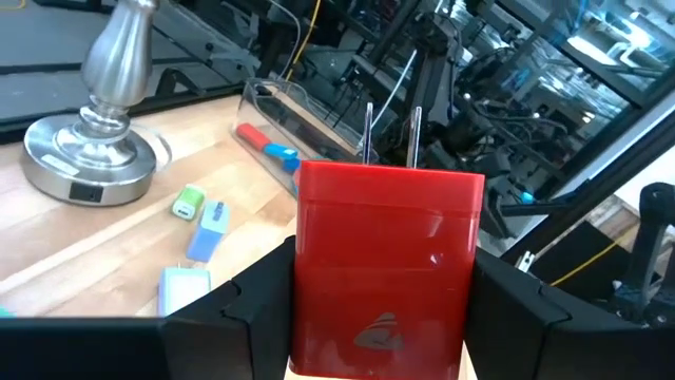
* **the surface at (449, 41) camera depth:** 0.691m
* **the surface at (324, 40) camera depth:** 3.583m
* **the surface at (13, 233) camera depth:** 0.311m
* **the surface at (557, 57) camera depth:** 3.097m
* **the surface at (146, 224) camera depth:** 0.397m
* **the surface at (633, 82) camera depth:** 2.987m
